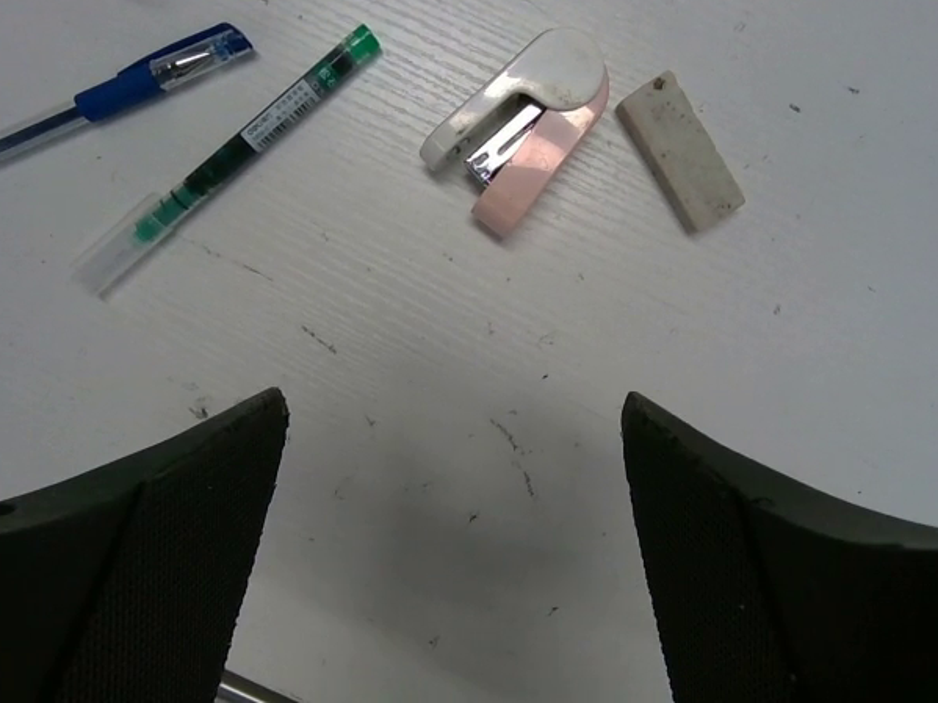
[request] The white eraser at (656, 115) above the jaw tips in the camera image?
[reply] Yes.
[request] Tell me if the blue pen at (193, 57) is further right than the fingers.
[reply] No.
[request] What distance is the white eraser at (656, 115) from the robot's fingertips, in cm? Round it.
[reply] 13
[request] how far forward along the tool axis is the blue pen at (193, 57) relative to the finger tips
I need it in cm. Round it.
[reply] 13
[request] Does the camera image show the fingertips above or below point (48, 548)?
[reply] Above.
